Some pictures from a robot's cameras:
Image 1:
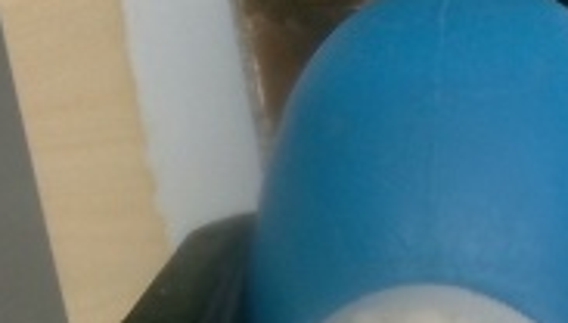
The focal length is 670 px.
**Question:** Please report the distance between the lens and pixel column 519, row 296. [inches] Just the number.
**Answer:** 2.7

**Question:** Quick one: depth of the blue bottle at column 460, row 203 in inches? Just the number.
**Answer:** 2.9

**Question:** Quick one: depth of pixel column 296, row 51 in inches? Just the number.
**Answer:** 7.0

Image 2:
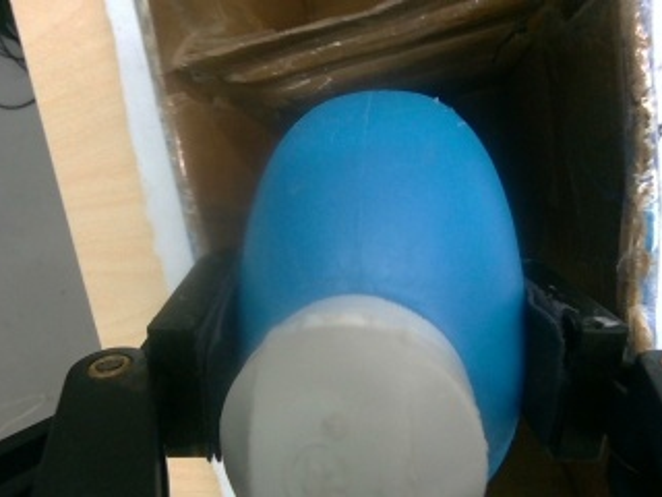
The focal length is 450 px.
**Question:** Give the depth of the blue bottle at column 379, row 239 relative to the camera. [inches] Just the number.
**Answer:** 3.0

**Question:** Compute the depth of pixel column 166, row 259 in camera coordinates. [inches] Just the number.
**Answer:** 12.1

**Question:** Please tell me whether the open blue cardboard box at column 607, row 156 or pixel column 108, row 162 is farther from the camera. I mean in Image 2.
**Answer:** pixel column 108, row 162

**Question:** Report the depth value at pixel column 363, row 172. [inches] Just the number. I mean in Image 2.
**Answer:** 3.2

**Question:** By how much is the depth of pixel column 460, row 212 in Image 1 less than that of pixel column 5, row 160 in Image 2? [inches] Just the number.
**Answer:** 39.5

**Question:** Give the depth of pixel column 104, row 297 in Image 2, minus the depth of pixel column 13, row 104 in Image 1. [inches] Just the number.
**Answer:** -31.9

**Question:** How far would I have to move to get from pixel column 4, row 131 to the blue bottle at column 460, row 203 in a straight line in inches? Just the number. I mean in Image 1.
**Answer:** 46.7

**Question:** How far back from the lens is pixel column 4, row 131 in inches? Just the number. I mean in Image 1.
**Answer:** 45.7

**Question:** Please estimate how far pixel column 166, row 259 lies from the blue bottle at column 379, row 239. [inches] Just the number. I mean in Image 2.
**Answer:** 10.3

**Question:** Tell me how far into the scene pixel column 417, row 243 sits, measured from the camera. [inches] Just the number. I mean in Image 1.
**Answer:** 2.8

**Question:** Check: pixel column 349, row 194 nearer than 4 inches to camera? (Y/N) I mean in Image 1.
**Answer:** Y

